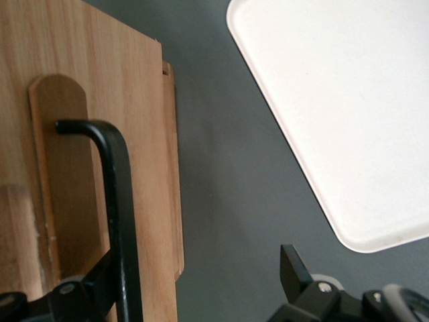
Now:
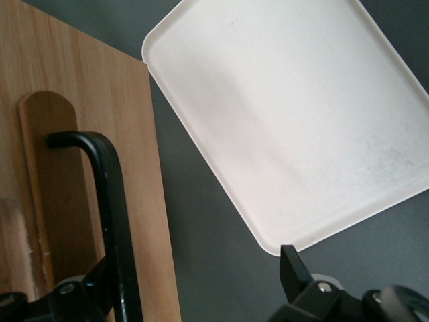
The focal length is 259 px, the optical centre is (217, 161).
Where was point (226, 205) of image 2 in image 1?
[302, 193]
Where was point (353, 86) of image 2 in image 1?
out of view
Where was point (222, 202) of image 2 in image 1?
[298, 190]
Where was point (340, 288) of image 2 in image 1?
on the gripper
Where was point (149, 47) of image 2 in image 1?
[235, 8]
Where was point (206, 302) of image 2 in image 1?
[263, 289]
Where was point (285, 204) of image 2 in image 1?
[372, 198]
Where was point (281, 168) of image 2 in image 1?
[375, 160]
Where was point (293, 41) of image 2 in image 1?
[417, 16]
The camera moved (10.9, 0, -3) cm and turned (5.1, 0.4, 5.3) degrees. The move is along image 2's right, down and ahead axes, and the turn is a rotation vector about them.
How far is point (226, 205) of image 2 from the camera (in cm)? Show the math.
Match in image 1: (302, 193)
Lens distortion: small
Corrected for the turn = (302, 193) rotated by (-5.1, -0.4, -5.3) degrees = (305, 209)
Disparity in x = 305 - 226 = 79 px
Pixels from centre = 305 - 217 = 88 px
Depth = (focal length × move right - pixels from centre × move ahead) / disparity = (259 × 10.9 - 88 × (-3)) / 79 = (2823.1 - (-264)) / 79 = 3087.1 / 79 = 39.1 cm
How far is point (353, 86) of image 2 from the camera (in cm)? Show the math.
Match in image 1: out of view, so can't triangulate
Depth by eye ≈ 31.7 cm
